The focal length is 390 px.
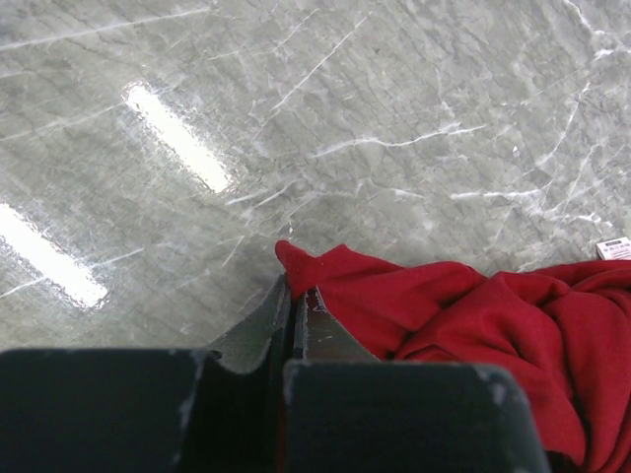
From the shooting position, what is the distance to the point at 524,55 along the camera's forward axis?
27.5 cm

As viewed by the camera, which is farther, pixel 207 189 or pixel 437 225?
pixel 437 225

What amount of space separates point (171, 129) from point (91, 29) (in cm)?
5.7

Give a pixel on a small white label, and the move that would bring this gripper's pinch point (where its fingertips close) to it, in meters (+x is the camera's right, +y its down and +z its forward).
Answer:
[613, 249], offset (0.261, -0.009, 0.175)

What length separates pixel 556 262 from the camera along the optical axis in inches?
11.86

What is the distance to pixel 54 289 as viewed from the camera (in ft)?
0.608

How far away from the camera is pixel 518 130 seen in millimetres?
278

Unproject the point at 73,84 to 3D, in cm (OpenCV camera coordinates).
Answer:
(-11.5, -7.4, 18.2)

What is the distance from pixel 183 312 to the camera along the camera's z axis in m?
0.207

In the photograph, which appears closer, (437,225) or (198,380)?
(198,380)

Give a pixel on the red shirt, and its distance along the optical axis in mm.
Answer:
[414, 304], 220 mm

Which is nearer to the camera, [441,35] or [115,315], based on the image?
[115,315]

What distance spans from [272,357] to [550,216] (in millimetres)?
294

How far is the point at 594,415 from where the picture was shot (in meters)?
0.208

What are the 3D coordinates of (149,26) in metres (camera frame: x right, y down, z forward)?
(-0.083, -0.107, 0.191)

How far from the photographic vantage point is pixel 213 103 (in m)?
0.205

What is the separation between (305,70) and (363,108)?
42 millimetres

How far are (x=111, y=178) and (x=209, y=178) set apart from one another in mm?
47

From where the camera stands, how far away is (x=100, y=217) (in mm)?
190
